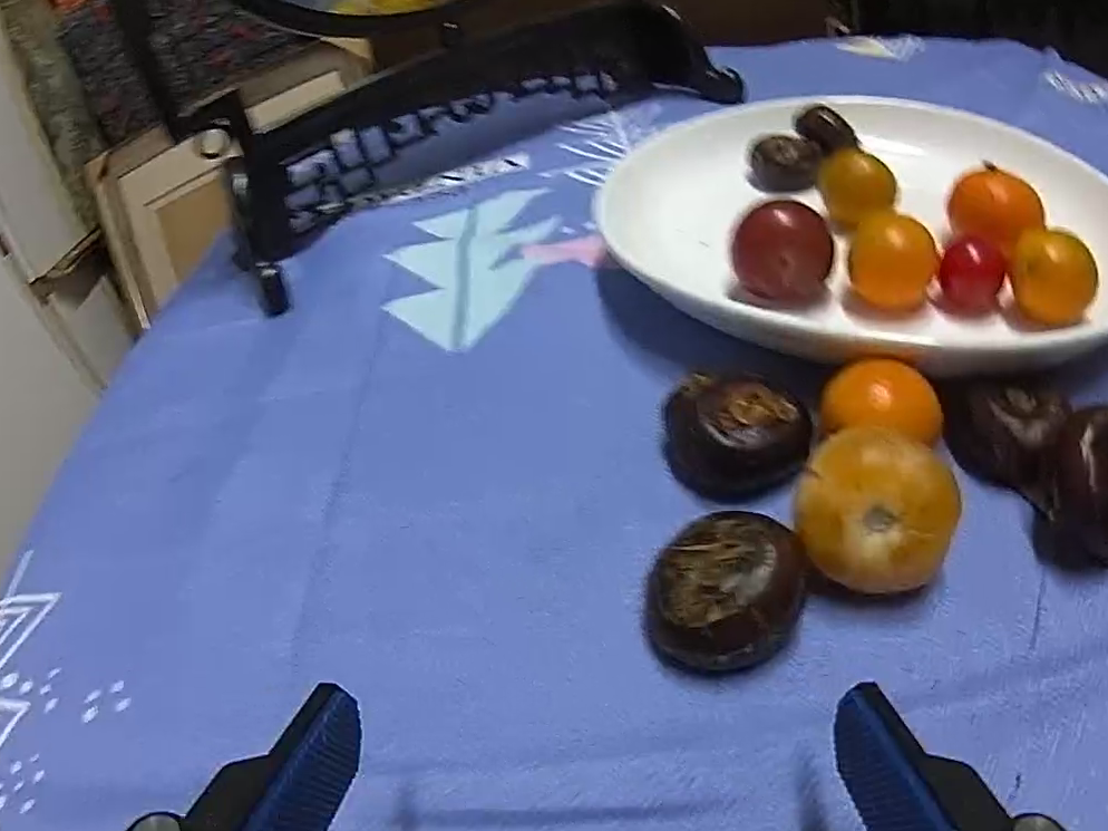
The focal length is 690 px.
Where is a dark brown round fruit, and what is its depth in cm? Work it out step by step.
Pixel: (726, 587)
Edges: (717, 673), (734, 511)
Apparent span = √((734 - 717)² + (673 - 511)²) = 163 px
Physical span ≈ 3.9 cm
Distance from the camera = focal length × physical span / apparent span = 690 × 3.9 / 163 = 16.5 cm
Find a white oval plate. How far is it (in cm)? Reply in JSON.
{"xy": [670, 209], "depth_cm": 30.0}
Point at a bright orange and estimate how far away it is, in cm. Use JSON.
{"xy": [874, 390], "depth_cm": 17.5}
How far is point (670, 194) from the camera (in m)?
0.306
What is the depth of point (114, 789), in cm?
16.2
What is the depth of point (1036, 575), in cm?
15.9
